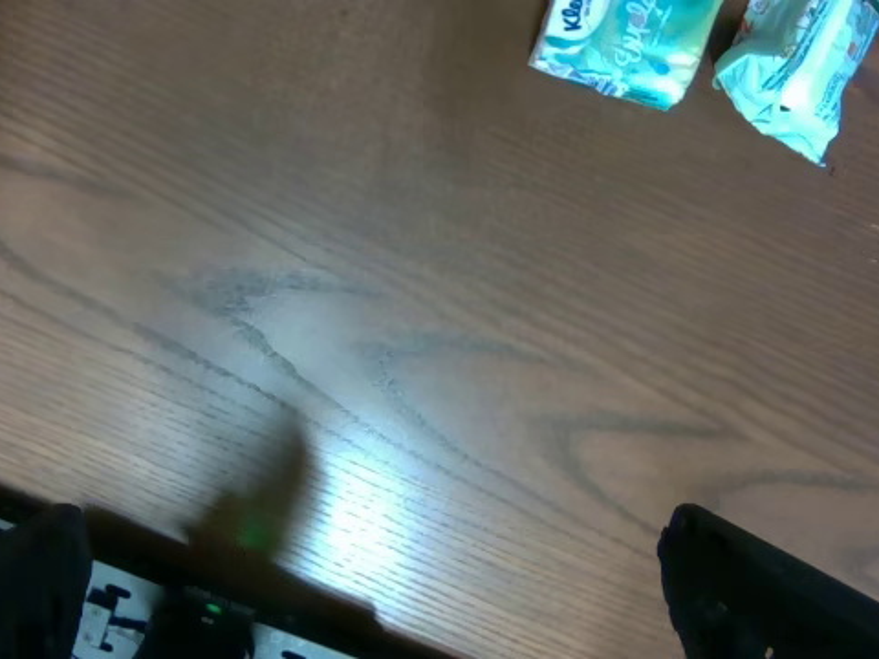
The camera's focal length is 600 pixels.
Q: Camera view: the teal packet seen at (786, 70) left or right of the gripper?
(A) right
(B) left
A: A
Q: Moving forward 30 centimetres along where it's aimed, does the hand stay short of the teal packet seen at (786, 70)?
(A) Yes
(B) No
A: B
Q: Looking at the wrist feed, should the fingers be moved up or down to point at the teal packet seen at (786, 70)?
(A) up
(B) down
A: A
